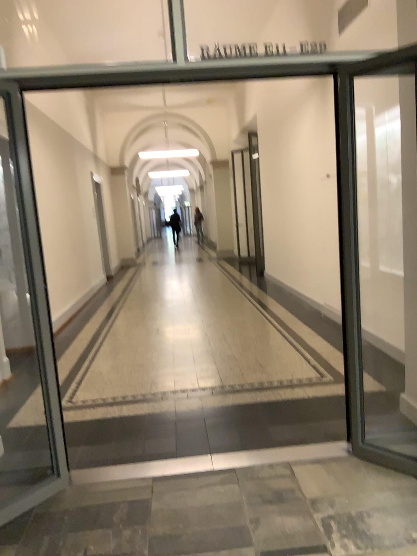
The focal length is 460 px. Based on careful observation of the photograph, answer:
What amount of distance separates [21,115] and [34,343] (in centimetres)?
115

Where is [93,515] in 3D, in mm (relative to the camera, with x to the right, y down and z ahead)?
(-561, 1153, 2244)

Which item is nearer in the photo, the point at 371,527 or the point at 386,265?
the point at 371,527

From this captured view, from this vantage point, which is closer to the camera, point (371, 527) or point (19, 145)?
point (371, 527)

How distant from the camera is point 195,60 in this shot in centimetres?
238

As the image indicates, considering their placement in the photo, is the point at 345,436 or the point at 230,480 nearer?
the point at 230,480

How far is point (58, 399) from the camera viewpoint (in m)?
2.60

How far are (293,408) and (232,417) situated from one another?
0.43 m

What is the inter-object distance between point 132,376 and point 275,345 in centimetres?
149

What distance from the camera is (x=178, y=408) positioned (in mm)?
3396

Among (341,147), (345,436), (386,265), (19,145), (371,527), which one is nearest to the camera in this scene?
(371,527)

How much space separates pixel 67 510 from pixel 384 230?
3472mm

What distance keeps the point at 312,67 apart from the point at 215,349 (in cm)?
297

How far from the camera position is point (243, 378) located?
12.8ft

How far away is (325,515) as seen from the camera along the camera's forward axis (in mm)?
2127

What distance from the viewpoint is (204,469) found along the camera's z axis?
2572 mm

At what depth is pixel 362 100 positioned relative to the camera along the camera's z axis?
425 centimetres

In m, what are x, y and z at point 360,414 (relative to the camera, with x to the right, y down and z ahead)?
(0.84, 0.77, 2.58)

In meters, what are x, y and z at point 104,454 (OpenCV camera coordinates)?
(-0.64, 1.08, 2.82)

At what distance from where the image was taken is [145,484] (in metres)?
2.47

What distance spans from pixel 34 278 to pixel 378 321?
3.33 meters

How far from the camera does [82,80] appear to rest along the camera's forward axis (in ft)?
7.87

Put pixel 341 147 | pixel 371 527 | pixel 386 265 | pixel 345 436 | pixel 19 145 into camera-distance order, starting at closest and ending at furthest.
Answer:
pixel 371 527 → pixel 19 145 → pixel 341 147 → pixel 345 436 → pixel 386 265
